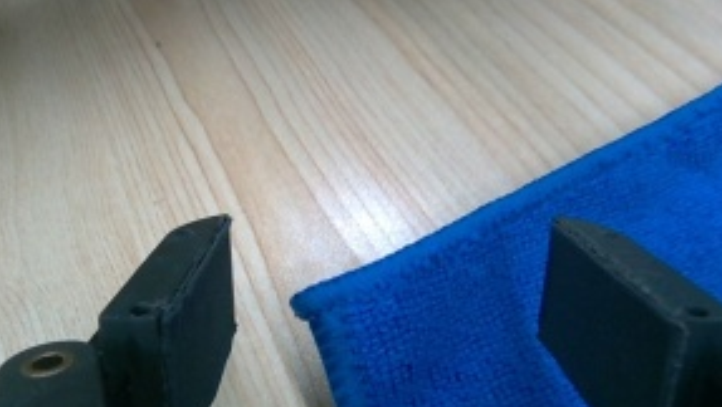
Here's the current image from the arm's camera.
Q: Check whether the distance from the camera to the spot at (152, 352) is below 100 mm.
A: Yes.
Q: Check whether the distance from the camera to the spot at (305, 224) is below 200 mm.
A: Yes.
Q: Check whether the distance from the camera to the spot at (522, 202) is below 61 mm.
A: No.
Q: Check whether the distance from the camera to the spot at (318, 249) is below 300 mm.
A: Yes.
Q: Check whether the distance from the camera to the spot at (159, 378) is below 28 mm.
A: No.
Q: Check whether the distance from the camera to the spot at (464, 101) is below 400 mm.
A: Yes.
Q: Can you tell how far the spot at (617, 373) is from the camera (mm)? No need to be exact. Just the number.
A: 77
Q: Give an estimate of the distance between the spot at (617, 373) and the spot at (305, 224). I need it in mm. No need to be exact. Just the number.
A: 87
